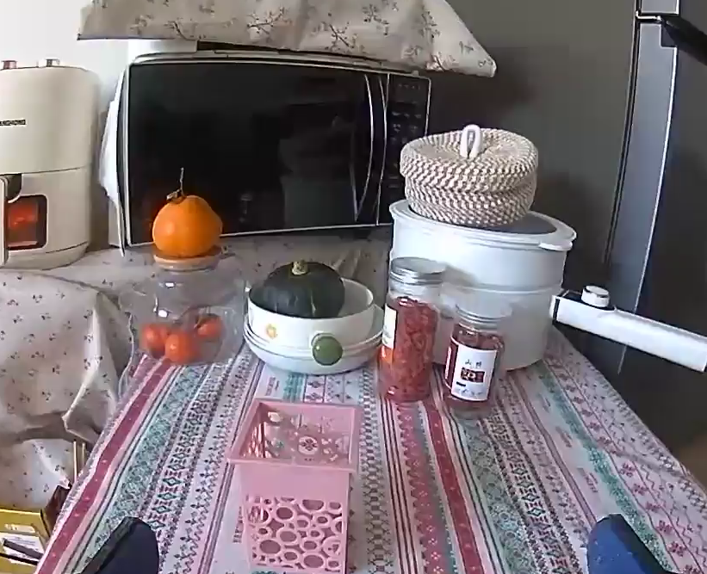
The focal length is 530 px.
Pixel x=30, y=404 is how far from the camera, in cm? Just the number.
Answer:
64.0
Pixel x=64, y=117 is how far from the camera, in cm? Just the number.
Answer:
63.9
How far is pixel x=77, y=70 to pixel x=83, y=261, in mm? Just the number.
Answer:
284
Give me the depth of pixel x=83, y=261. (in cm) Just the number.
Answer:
72.0
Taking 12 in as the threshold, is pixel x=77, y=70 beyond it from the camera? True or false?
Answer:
true
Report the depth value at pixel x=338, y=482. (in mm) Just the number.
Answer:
300
